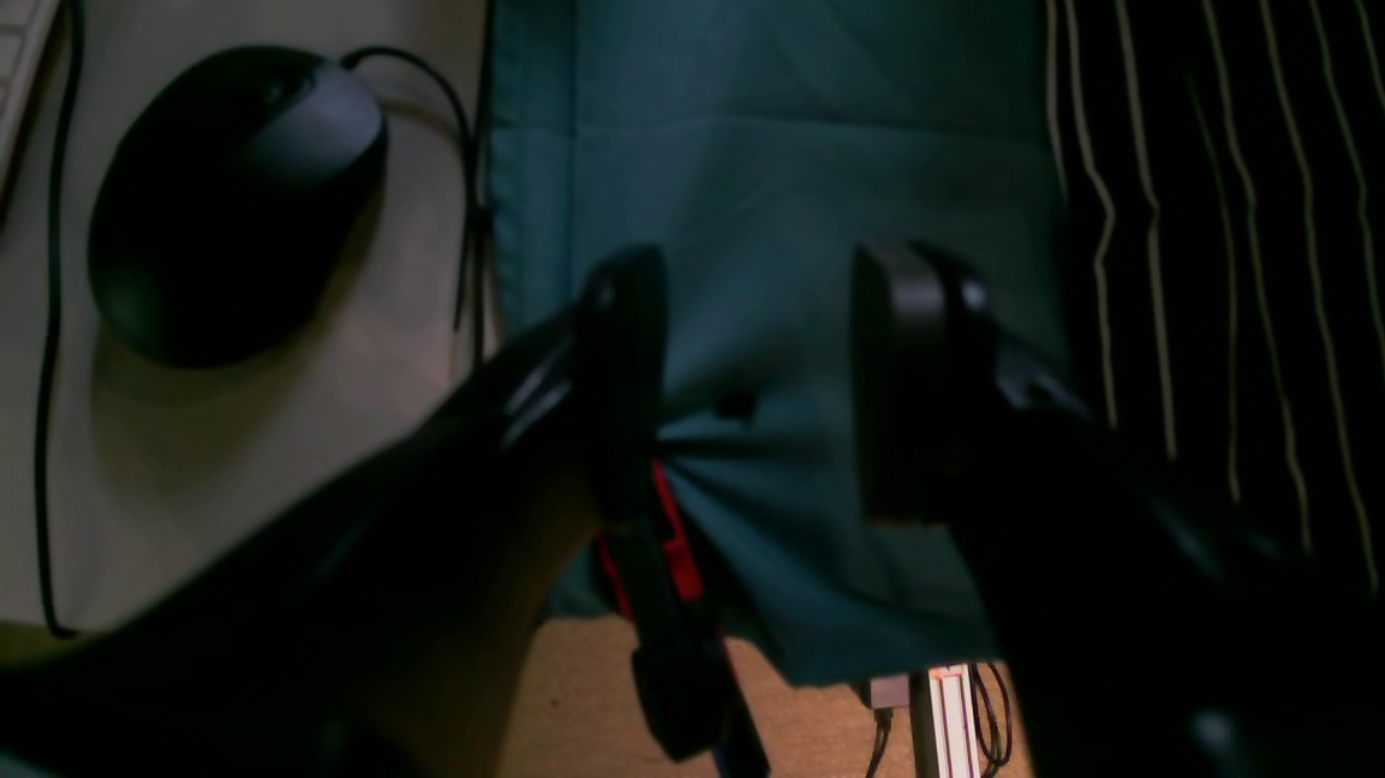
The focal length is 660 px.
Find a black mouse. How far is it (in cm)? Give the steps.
Location: (232, 203)
Endpoints: (150, 357), (307, 52)
Apparent size = sqrt((307 - 150)^2 + (357 - 52)^2) = 343 px
Physical size: about 10.9 cm
Depth = focal length * physical size / apparent size = 660 * 10.9 / 343 = 21.0 cm
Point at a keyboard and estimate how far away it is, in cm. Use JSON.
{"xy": [30, 12], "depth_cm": 21.7}
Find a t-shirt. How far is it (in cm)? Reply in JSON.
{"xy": [1299, 213], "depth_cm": 26.9}
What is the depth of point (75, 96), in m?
0.220
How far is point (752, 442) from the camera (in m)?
0.236
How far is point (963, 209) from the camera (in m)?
0.255
